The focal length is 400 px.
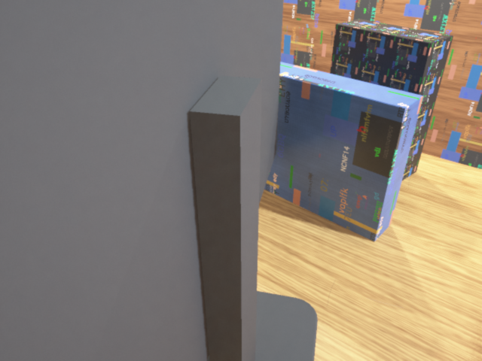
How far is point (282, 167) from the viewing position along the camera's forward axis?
587 mm

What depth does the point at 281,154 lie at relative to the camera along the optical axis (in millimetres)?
579

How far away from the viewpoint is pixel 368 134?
470 millimetres

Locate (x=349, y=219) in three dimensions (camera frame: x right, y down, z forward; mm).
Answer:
(147, 52, 542)

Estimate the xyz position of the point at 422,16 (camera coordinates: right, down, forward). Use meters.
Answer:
(0.428, -0.385, 0.943)

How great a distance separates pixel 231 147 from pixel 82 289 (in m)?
0.101

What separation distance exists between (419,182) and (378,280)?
0.248m

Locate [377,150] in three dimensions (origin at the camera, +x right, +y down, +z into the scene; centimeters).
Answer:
(16.1, -3.5, 47.1)

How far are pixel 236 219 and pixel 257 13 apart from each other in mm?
193

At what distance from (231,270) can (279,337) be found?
188mm

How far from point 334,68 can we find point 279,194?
229 mm

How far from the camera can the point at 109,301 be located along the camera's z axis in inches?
5.53

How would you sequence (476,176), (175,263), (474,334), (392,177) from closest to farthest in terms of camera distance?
(175,263) → (474,334) → (392,177) → (476,176)

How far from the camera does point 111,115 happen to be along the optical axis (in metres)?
0.127

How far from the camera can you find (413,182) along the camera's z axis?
65.1 cm

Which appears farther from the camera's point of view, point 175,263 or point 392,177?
point 392,177

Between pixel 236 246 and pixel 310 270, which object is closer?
pixel 236 246

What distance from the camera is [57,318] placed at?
112mm

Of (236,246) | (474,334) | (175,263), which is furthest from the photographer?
(474,334)

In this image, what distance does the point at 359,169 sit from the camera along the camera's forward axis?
1.635 feet

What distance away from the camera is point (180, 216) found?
0.203 meters

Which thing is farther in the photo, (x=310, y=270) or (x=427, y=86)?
(x=427, y=86)

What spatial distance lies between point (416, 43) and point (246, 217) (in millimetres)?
433
